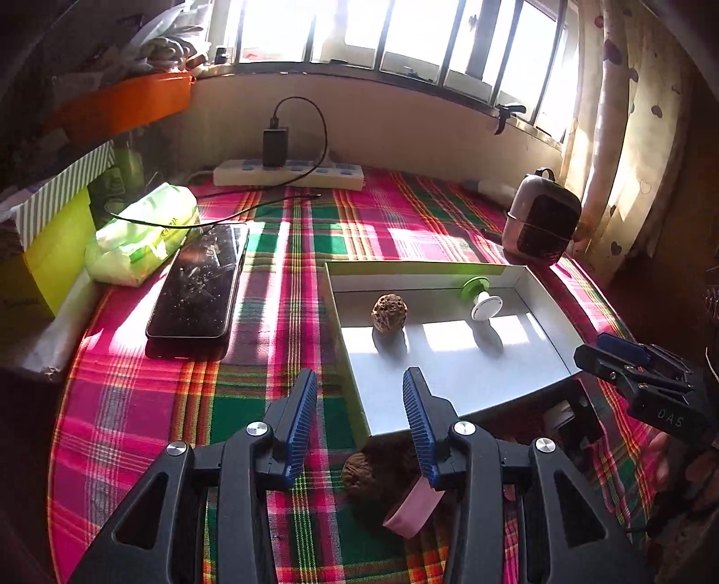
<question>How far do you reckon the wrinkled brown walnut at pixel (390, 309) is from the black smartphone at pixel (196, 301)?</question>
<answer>That's roughly 16.1 cm.</answer>
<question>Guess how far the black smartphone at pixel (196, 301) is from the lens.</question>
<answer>About 20.4 cm.</answer>
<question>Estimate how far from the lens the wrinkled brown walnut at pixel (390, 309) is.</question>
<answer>It's 21.3 cm away.</answer>
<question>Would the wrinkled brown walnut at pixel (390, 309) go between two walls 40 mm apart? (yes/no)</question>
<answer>Yes</answer>
